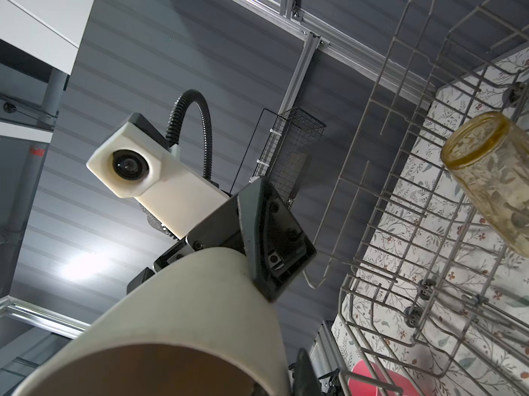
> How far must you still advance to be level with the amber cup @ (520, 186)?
roughly 15.6 centimeters
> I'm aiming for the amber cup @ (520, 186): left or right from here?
right
